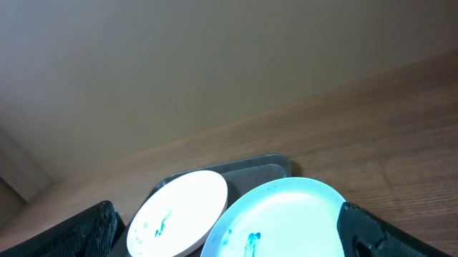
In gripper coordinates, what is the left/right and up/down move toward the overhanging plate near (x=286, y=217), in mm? right by 74 mm / down by 153 mm
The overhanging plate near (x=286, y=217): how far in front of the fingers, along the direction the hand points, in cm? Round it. 15 cm
